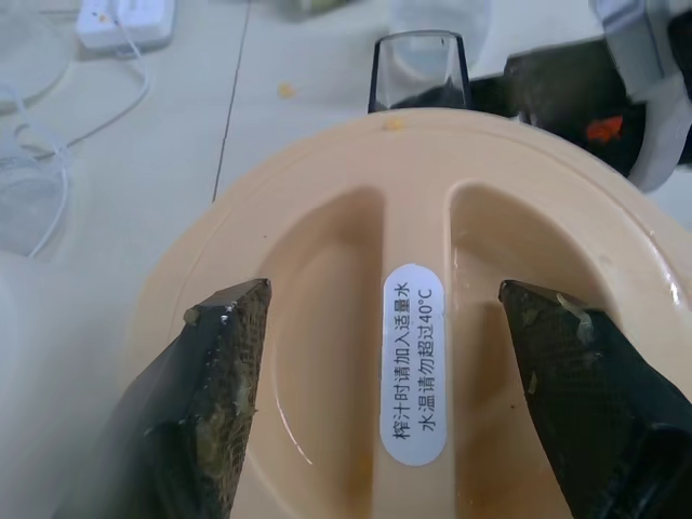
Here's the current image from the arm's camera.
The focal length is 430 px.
- Before the grasp: does the white sticker fit within a 0.03 m grip aperture?
- yes
- wondering how long the white sticker is
No need to be exact.
- about 0.04 m
- I want to know how far the white sticker is from the camera. No need to be exact.
- about 0.09 m
- What is the true 3D distance from the white sticker to the cream lid? No need to be exact.
- about 0.01 m
